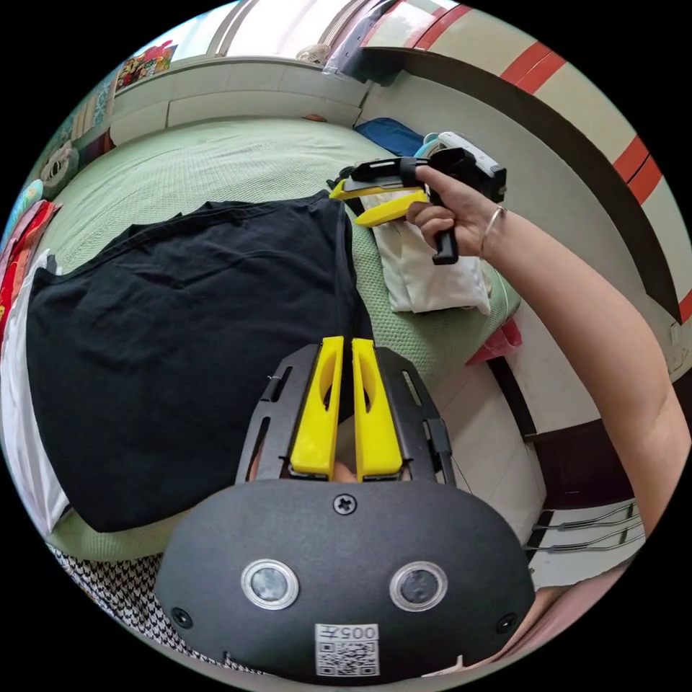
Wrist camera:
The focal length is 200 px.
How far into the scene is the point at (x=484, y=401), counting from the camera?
Looks like 117.4 centimetres.
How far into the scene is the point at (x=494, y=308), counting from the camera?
Looks like 55.4 centimetres.
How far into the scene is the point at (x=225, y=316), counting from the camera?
Looks like 24.4 centimetres.
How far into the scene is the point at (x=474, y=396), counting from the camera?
Looks like 115.3 centimetres.
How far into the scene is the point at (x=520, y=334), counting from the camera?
Looks like 102.2 centimetres.
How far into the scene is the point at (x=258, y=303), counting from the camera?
Looks like 26.7 centimetres.
